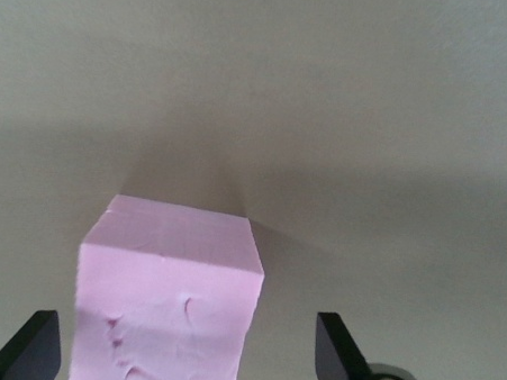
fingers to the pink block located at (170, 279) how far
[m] 0.035 m
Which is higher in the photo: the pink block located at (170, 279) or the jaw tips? the pink block located at (170, 279)
